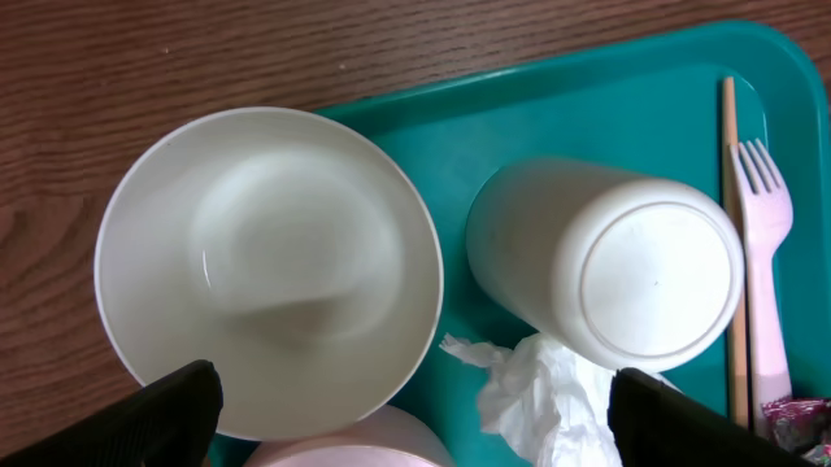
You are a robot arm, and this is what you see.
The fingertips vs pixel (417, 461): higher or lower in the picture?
Higher
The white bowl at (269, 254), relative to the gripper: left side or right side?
Left
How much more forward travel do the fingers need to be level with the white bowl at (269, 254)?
About 3.8 inches
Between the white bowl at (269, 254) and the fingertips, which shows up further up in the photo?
The white bowl at (269, 254)
